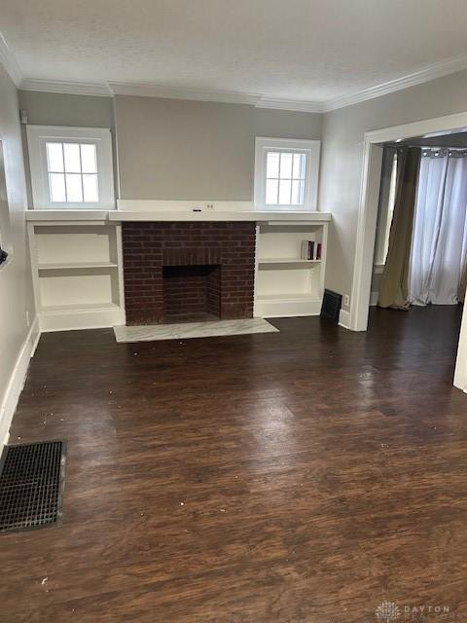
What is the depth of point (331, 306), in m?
5.562
